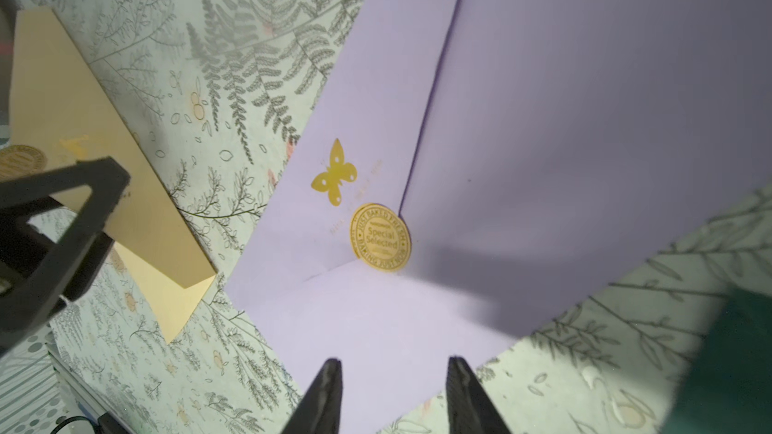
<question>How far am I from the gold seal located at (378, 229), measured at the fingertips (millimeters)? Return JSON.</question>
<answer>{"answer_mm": 48}</answer>
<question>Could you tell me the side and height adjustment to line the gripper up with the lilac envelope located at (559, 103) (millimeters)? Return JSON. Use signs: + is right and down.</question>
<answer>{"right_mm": 44, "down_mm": -72}</answer>
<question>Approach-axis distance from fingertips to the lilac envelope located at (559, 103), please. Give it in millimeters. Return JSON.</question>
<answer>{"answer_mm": 23}</answer>
